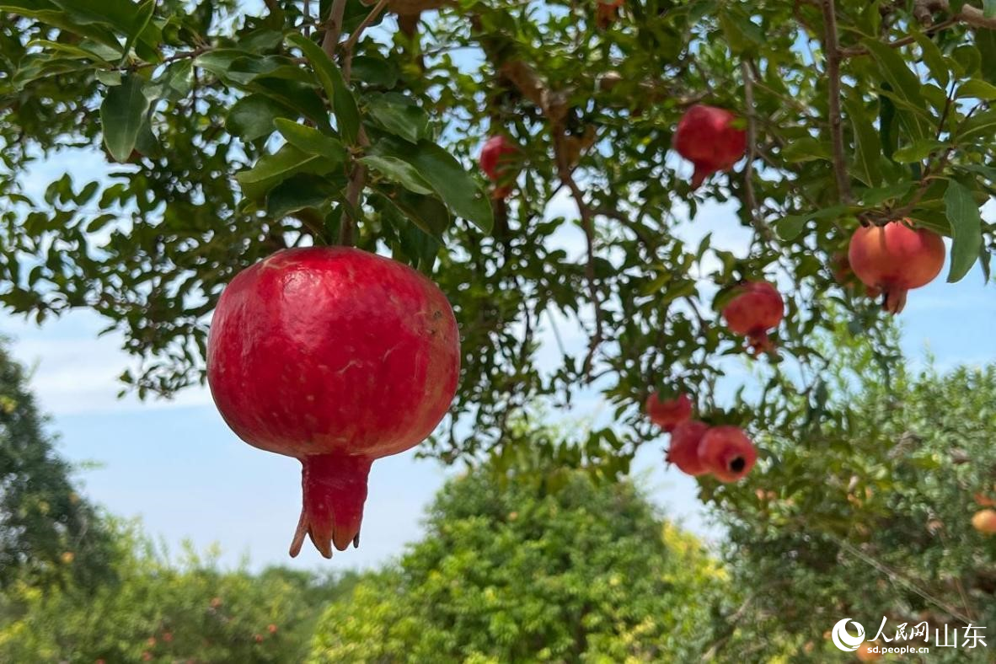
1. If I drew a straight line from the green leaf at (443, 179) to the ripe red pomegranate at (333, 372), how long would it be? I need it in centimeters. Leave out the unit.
8.9
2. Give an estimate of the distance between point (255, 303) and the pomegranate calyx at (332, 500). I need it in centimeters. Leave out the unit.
8.6
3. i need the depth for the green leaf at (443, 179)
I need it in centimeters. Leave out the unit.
54.6
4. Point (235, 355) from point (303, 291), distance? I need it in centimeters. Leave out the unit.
3.8
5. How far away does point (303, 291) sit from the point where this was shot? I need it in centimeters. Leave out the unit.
53.1
